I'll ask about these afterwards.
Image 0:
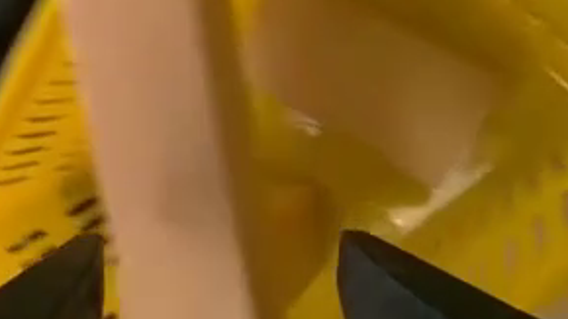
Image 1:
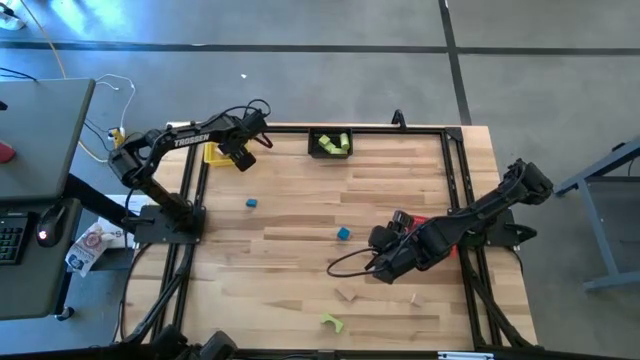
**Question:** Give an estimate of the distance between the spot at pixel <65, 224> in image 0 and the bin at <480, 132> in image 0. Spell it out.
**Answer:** thirteen centimetres

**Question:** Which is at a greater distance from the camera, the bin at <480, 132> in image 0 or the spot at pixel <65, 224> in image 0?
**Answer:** the spot at pixel <65, 224> in image 0

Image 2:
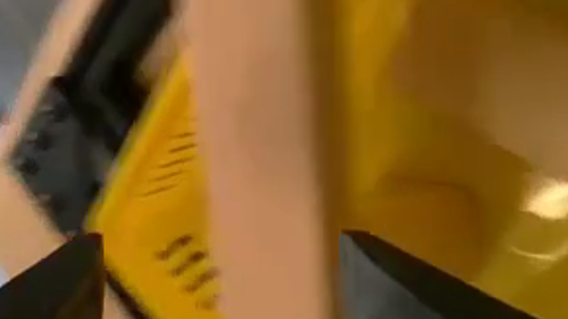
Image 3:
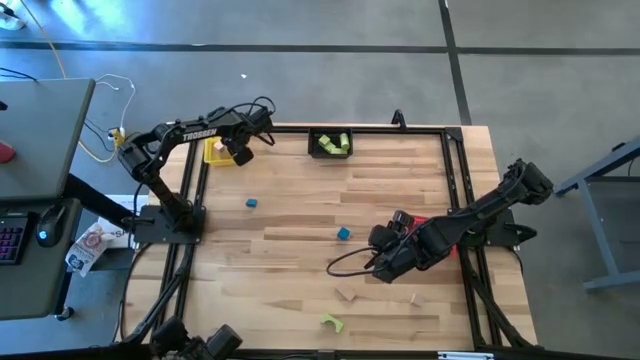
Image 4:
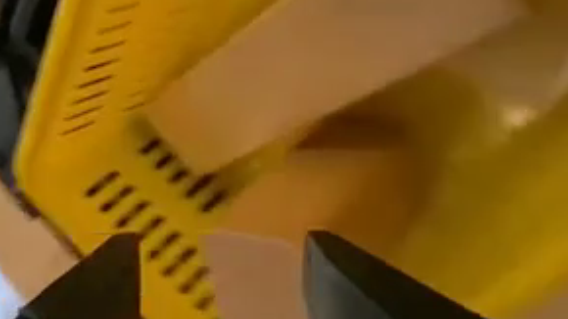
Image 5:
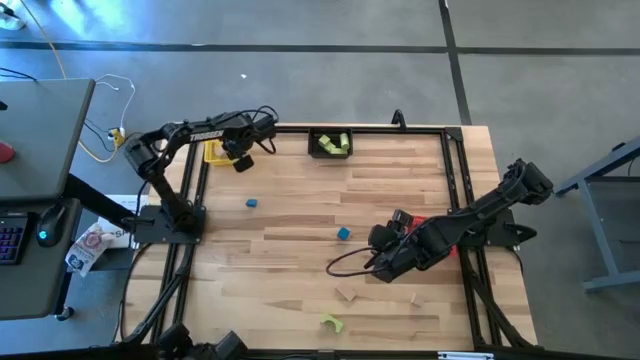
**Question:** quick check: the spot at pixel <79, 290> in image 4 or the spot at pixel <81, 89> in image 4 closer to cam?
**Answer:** the spot at pixel <79, 290> in image 4

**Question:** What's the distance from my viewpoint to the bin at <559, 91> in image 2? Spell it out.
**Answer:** fifteen centimetres

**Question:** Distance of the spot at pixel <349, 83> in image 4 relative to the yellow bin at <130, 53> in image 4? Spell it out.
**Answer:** six centimetres

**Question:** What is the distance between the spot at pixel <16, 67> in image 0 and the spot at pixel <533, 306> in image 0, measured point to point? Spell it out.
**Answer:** twelve centimetres

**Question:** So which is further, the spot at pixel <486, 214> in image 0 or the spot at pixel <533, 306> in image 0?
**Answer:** the spot at pixel <486, 214> in image 0

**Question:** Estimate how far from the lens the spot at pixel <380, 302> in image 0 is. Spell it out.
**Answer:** nine centimetres

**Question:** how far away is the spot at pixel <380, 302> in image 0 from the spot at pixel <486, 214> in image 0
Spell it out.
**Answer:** eight centimetres

